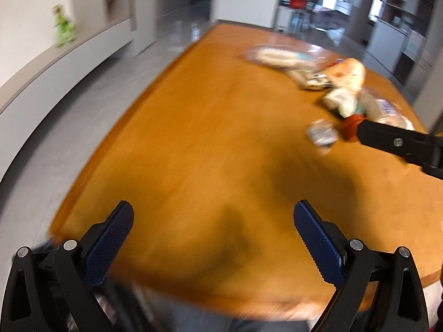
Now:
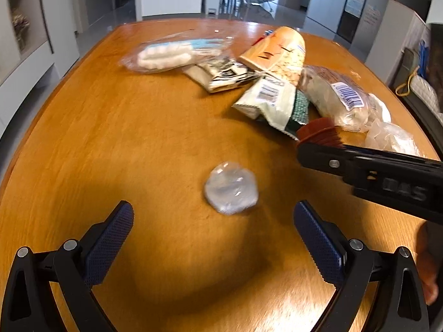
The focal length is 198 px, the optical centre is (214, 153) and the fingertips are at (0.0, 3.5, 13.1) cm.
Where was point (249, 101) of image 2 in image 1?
[332, 98]
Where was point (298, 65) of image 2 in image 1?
[358, 85]
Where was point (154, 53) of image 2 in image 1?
[270, 54]
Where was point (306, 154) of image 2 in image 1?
[368, 132]
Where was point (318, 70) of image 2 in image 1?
[371, 91]
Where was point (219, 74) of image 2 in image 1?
[312, 78]
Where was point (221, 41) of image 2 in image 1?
[313, 58]
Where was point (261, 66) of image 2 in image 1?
[336, 80]
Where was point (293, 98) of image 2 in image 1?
[354, 103]
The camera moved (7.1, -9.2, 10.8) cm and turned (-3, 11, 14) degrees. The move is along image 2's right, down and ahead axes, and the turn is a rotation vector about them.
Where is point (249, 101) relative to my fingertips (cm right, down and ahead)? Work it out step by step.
In image 1: (332, 98)
Lens distortion: too large to triangulate
Depth by eye ≈ 18.0 cm
Right of the camera ≈ 3.3 cm
Down from the camera ≈ -4.9 cm
Offset = (right, down, depth) - fingertips = (3.3, -4.9, 18.0) - (0.0, 3.5, 13.1) = (3.3, -8.4, 4.9) cm
Between the fingers? no
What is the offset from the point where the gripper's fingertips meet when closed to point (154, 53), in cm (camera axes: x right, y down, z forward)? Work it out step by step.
In image 1: (270, 54)
Lens distortion: too large to triangulate
Depth by eye ≈ 22.7 cm
Right of the camera ≈ -7.9 cm
Down from the camera ≈ -13.0 cm
Offset = (right, down, depth) - fingertips = (-7.9, -13.0, 22.7) - (0.0, 3.5, 13.1) = (-7.9, -16.5, 9.6) cm
Between the fingers? no
